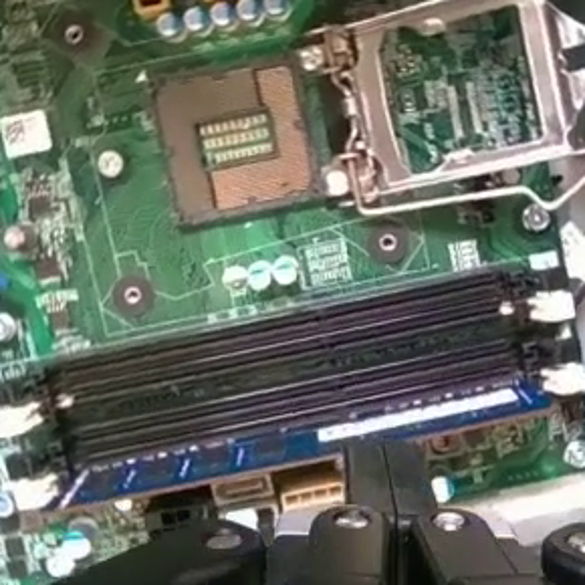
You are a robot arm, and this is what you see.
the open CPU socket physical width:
4.0cm
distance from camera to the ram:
21.9cm
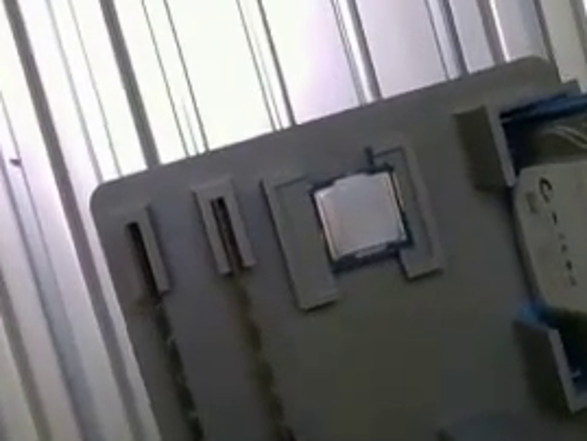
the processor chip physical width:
3.4cm
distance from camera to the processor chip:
35.9cm
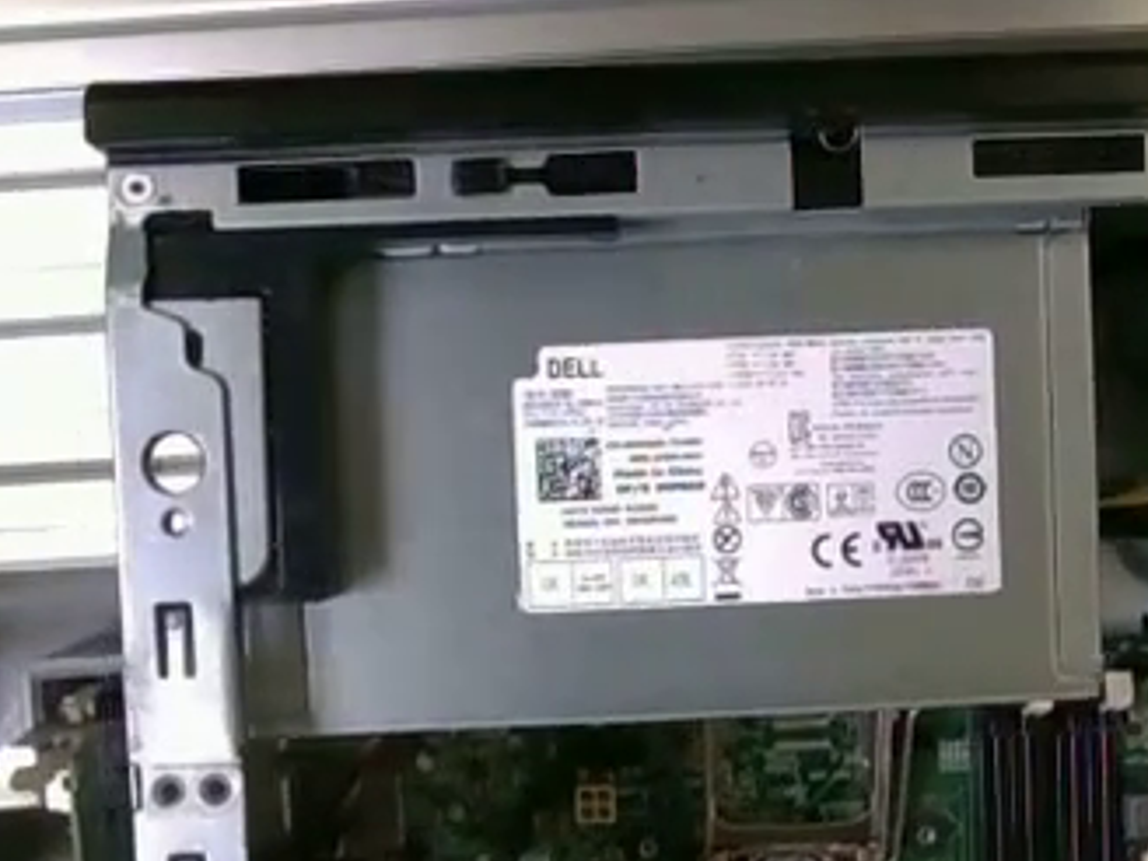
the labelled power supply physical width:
7.9cm
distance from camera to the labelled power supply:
22.3cm
